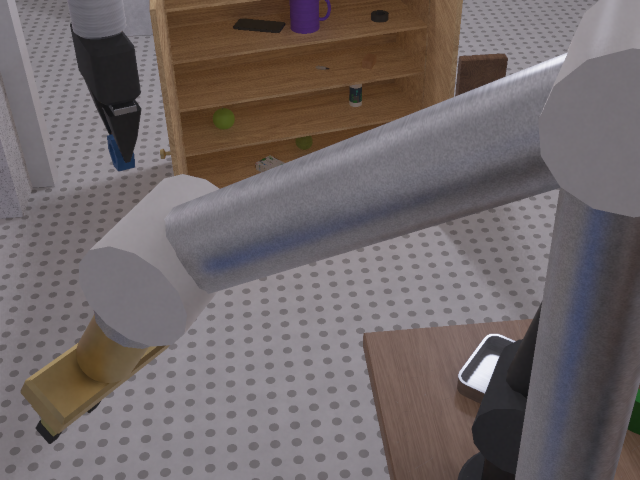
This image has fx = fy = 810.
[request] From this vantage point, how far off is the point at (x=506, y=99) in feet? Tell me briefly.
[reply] About 1.1 feet from the camera.
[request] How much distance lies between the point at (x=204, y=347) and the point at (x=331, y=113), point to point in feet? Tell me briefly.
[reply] The distance is about 3.3 feet.
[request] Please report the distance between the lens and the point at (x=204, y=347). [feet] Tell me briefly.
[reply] Close to 6.8 feet.
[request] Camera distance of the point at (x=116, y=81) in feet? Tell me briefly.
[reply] I'd say 2.3 feet.
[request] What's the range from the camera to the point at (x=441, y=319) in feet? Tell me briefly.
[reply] 7.0 feet from the camera.
